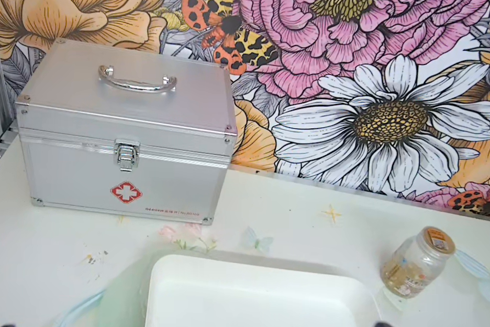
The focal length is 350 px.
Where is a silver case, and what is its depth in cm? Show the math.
Location: (81, 120)
Edges: (17, 118), (234, 145)
Size in the image = sqrt((234 - 17)^2 + (145 - 118)^2) = 219 px
Physical size: about 24.9 cm
Distance from the camera = focal length * physical size / size in the image = 350 * 24.9 / 219 = 39.8 cm
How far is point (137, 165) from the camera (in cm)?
43.6
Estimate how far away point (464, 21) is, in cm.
45.3
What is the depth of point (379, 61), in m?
0.498
